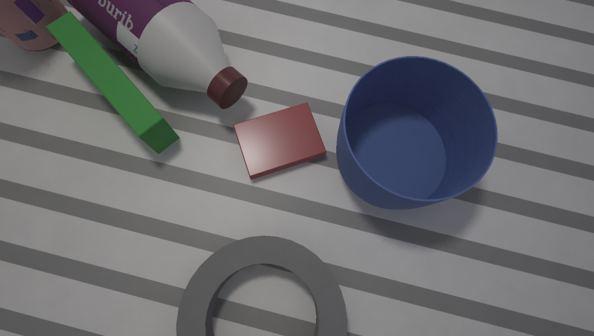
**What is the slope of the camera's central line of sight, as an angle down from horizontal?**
75°

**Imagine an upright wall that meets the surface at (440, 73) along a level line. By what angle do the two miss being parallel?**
1°

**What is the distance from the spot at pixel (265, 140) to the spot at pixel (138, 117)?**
0.094 meters

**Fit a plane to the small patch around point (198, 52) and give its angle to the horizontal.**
31°

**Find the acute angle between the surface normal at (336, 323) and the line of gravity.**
0°

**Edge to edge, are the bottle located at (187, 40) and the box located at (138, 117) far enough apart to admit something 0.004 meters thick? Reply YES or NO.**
YES

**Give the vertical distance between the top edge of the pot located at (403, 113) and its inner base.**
0.065 meters

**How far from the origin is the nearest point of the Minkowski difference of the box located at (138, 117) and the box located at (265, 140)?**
0.045 meters

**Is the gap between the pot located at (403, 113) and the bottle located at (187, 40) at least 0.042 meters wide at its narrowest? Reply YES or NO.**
YES

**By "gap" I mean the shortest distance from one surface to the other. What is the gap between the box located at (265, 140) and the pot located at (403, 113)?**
0.008 meters

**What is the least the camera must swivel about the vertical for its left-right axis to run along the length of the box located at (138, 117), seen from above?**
48°

